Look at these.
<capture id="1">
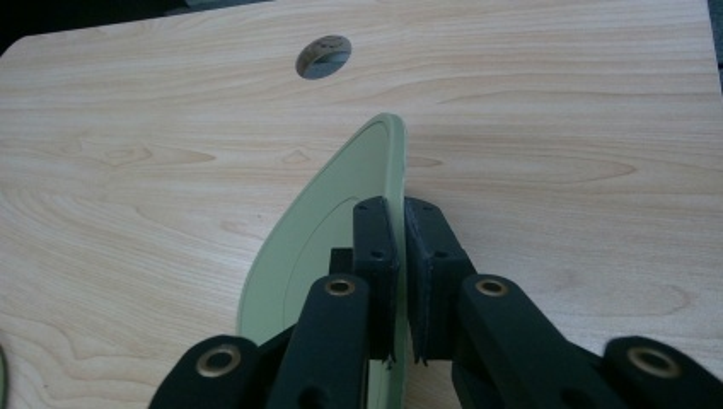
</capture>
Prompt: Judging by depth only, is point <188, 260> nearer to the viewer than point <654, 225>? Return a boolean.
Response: false

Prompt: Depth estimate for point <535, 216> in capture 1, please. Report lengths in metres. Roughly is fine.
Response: 0.19 m

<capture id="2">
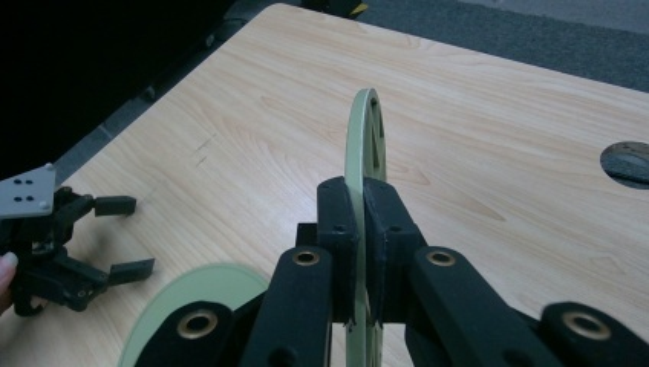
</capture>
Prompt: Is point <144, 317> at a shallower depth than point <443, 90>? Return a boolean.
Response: true

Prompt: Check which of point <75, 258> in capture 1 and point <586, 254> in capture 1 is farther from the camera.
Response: point <75, 258> in capture 1

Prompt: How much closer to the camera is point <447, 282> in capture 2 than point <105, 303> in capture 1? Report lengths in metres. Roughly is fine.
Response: 0.19 m

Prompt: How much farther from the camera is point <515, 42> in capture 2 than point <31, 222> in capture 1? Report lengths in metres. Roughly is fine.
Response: 0.83 m

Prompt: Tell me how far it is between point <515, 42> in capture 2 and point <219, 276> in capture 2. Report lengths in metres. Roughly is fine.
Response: 1.28 m

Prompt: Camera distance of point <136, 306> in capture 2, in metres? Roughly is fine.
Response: 0.33 m

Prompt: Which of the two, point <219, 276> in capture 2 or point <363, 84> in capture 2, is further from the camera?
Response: point <363, 84> in capture 2

